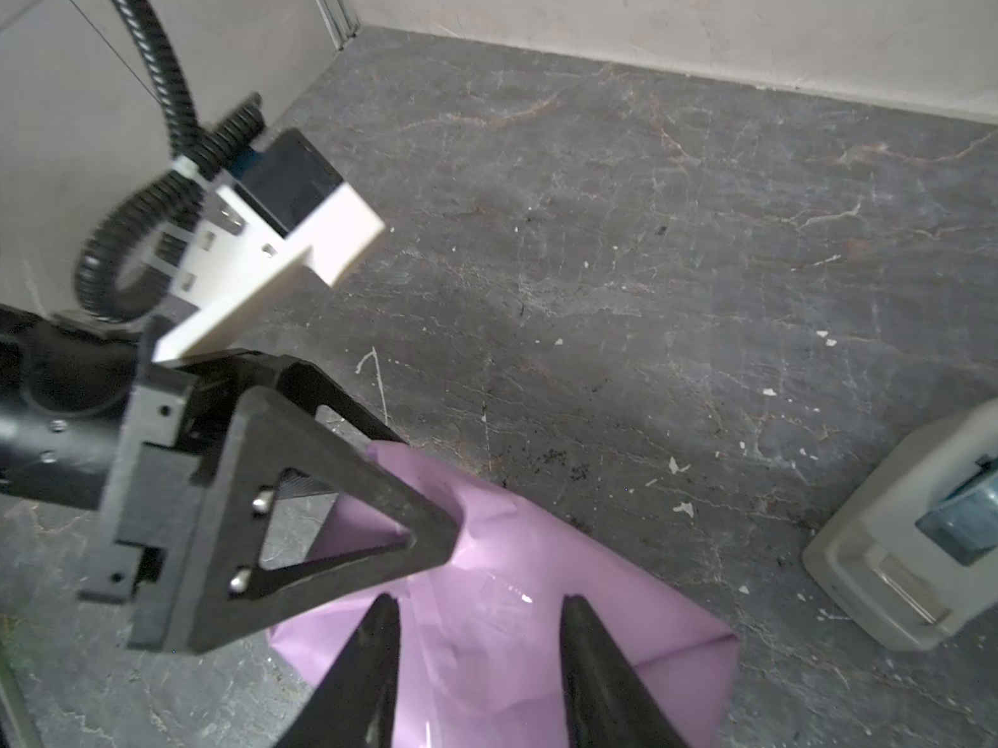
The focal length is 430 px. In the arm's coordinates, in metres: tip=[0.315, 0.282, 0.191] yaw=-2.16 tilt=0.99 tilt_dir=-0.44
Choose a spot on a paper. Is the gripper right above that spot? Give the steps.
Paper: pixel (524, 655)
Spot straight below the gripper: (508, 616)
Error right in the image ≈ 0.005 m
Error up in the image ≈ -0.009 m
Image right, in the arm's axes = (cos(yaw), sin(yaw)) = (cos(-2.16), sin(-2.16)) = (-0.556, -0.831)
Image up, in the arm's axes = (-sin(yaw), cos(yaw)) = (0.831, -0.556)
Move = error right * image right + error up * image up = 0.005 * (-0.556, -0.831) + (-0.009) * (0.831, -0.556) = (-0.010, 0.001) m
New position = tip + move = (0.315, 0.282) + (-0.010, 0.001) = (0.305, 0.283) m
Distance to move = sqrt((-0.010)^2 + 0.001^2) = 0.010 m
Lined up (within 0.02 m)? 0.010 < 0.02, so yes
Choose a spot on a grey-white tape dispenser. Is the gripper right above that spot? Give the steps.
Grey-white tape dispenser: pixel (953, 524)
Spot straight below the gripper: (508, 616)
Error right in the image ≈ 0.187 m
Error up in the image ≈ 0.034 m
Image right, in the arm's axes = (cos(yaw), sin(yaw)) = (cos(-2.16), sin(-2.16)) = (-0.556, -0.831)
Image up, in the arm's axes = (-sin(yaw), cos(yaw)) = (0.831, -0.556)
Move = error right * image right + error up * image up = 0.187 * (-0.556, -0.831) + 0.034 * (0.831, -0.556) = (-0.076, -0.174) m
New position = tip + move = (0.315, 0.282) + (-0.076, -0.174) = (0.239, 0.108) m
Distance to move = sqrt((-0.076)^2 + (-0.174)^2) = 0.190 m
Lined up (within 0.02 m)? 0.190 >= 0.02, so no
